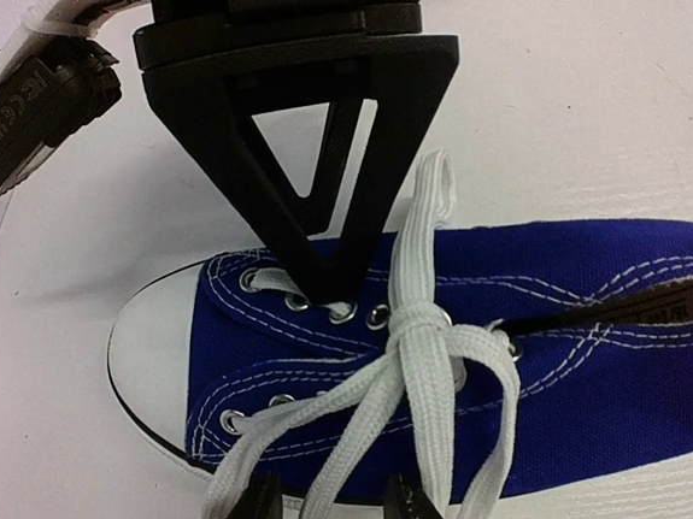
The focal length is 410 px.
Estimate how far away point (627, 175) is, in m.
0.139
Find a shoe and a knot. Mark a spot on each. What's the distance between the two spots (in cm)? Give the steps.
Shoe: pixel (505, 361), depth ≈ 8.8 cm
Knot: pixel (422, 313), depth ≈ 8.9 cm
Difference across the image ≈ 2.3 cm
Depth difference = 8.9 - 8.8 = 0.1 cm
Total distance = √(difference across the image² + depth difference²) = √(2.3² + 0.1²) = 2.3 cm
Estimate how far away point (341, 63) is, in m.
0.077
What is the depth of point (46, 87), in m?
0.083
